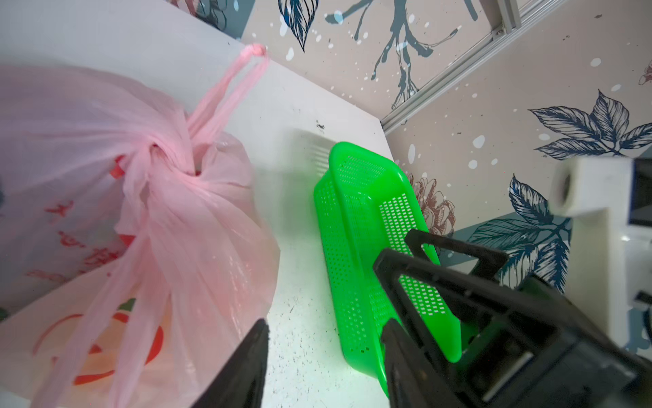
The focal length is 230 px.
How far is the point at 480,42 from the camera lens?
2.122 feet

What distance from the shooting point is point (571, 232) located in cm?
50.9

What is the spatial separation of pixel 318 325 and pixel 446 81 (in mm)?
758

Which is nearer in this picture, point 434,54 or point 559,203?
point 559,203

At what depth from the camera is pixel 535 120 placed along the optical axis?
0.565 metres

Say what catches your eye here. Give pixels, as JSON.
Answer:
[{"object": "knot", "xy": [168, 158]}]

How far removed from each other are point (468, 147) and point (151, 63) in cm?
75.8

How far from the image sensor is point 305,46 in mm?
550

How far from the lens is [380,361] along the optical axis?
26.9cm

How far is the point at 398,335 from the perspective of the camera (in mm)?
81

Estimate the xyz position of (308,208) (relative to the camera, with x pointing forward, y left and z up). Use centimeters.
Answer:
(42.7, 3.0, -1.7)

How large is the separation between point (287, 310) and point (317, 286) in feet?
0.216

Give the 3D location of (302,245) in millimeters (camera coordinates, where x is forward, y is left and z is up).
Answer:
(384, 38, -73)

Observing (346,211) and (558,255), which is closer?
(346,211)

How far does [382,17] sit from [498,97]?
37.8 cm

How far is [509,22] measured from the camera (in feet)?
1.870

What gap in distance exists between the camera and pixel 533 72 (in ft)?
1.886
